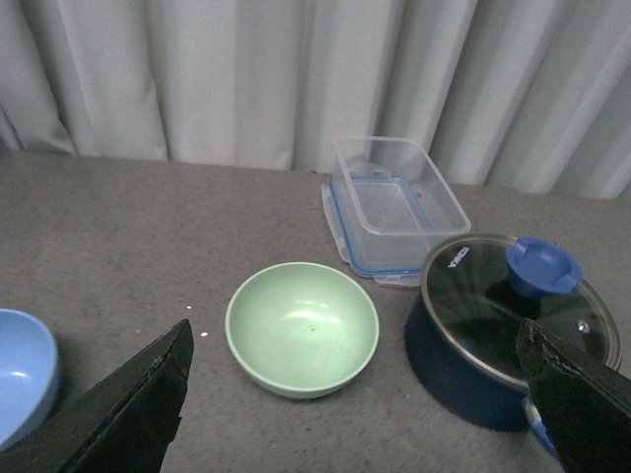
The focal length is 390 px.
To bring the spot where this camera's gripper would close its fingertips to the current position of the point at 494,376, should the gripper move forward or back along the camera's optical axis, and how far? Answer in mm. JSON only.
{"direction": "forward", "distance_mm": 191}

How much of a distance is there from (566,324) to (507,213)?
32.9cm

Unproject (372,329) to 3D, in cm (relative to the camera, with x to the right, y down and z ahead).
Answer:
(5.1, 8.0, 35.4)

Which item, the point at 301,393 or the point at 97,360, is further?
the point at 97,360

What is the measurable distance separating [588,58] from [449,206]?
0.292m

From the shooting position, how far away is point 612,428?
7.1 centimetres

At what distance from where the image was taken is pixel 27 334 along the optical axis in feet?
1.056

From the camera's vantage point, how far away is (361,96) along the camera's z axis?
55.8 cm

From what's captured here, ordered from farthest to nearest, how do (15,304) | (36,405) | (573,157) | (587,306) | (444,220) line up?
1. (573,157)
2. (444,220)
3. (15,304)
4. (587,306)
5. (36,405)

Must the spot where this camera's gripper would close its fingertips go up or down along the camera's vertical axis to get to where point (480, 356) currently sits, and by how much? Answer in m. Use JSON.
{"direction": "down", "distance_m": 0.066}

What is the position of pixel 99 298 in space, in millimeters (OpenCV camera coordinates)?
(-228, 60, 411)

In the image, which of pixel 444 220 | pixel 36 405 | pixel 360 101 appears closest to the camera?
pixel 36 405

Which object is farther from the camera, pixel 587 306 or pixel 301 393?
pixel 587 306

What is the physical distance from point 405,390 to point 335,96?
0.402 m

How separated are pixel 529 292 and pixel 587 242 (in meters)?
0.354

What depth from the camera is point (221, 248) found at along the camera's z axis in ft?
1.585

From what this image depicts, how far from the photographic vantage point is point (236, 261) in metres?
0.470

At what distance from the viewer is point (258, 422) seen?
13.07 inches

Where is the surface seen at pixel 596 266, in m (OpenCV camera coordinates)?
(0.392, 0.035, 0.542)

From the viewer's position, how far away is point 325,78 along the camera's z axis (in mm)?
547

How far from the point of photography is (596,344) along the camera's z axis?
314 millimetres

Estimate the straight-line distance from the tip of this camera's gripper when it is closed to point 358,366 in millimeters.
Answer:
249

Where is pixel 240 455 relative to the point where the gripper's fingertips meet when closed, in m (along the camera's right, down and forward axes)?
(-0.068, 0.149, 0.211)

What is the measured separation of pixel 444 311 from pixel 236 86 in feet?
1.307

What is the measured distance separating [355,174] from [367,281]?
215 millimetres

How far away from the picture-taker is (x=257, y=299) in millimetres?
382

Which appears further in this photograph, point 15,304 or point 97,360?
point 15,304
